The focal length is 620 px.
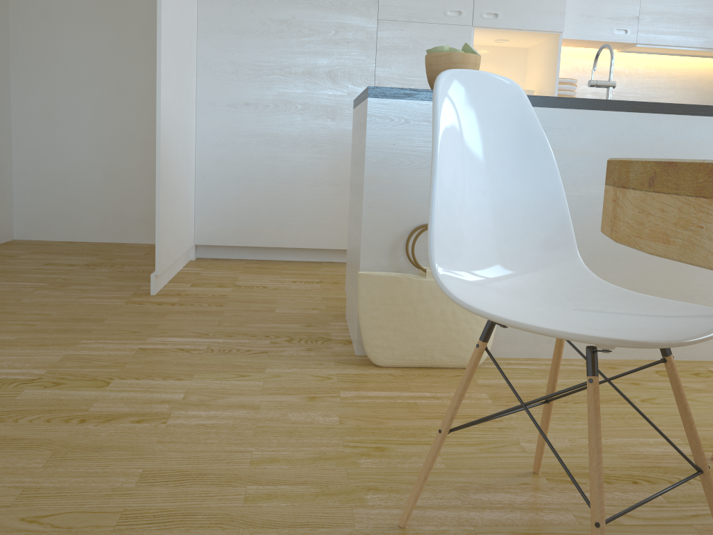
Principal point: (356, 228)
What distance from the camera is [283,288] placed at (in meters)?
3.23

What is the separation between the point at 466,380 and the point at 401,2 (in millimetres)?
3175

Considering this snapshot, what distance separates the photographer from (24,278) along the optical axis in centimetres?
319

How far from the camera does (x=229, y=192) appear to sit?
3879mm

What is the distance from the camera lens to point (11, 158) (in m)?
4.30

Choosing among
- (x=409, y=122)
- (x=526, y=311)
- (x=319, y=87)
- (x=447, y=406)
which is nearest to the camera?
(x=526, y=311)

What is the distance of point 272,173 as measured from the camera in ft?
12.8

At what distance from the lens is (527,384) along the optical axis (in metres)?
2.00

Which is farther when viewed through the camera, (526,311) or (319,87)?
(319,87)

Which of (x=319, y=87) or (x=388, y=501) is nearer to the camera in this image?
(x=388, y=501)

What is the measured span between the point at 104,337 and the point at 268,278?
4.16 feet

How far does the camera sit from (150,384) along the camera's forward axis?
6.09 ft

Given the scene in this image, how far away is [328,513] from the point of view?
1238mm

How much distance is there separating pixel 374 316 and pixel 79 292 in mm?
1632

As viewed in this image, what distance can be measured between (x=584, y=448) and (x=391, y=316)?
73 centimetres

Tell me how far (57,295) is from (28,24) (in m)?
2.34

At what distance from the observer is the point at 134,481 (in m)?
1.32

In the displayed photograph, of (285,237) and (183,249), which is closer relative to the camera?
(183,249)

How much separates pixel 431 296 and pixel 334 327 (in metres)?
0.63

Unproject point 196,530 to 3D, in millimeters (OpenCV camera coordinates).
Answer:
(-302, 570, 1164)

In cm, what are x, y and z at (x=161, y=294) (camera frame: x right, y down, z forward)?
(-95, 32, 298)

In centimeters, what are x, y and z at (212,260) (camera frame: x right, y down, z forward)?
(-92, 21, 392)

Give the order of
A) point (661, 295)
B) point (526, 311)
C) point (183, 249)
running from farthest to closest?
point (183, 249)
point (661, 295)
point (526, 311)
